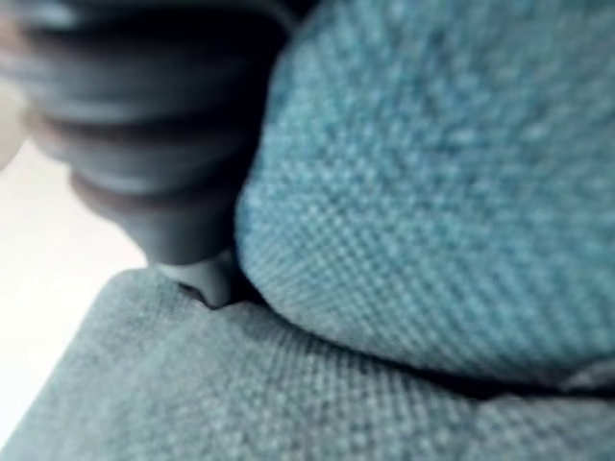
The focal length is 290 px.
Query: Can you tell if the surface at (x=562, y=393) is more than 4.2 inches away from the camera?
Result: no
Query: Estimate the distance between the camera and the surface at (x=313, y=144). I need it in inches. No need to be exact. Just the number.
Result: 2
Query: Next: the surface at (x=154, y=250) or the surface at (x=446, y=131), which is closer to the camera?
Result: surface at (x=446, y=131)
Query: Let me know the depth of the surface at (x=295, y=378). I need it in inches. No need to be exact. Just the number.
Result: 3
